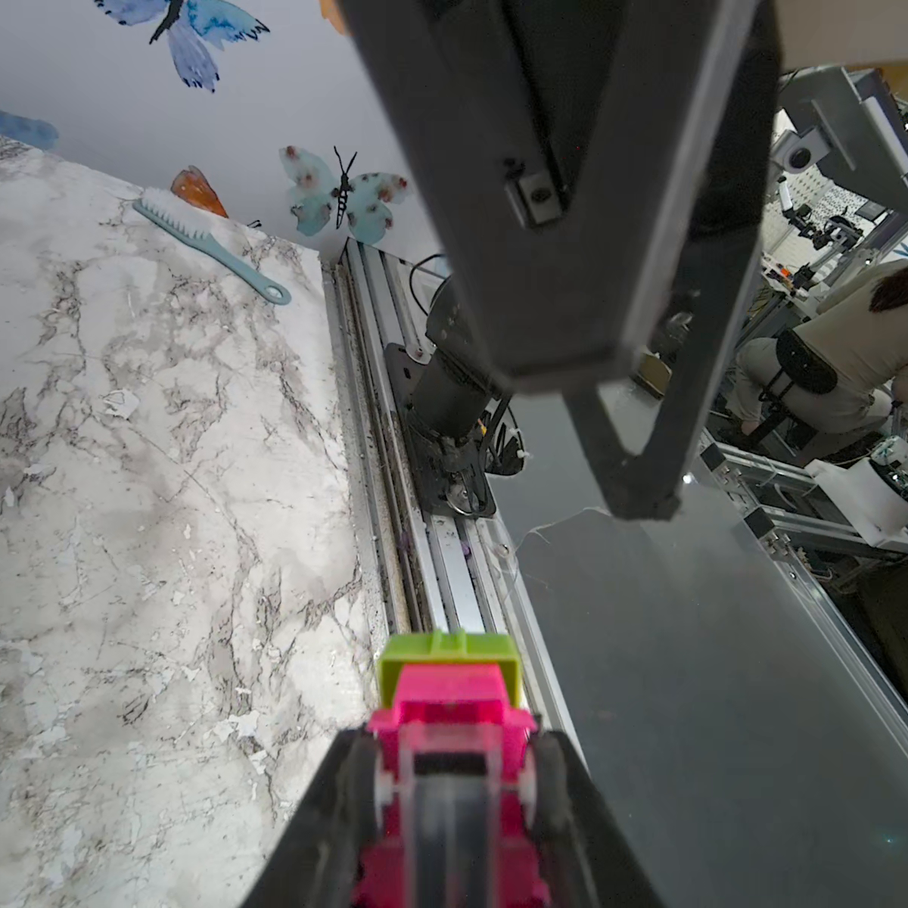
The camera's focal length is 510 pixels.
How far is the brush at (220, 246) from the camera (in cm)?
46.9
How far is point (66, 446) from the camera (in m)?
0.302
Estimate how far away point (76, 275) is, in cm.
39.3
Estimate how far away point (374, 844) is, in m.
0.071
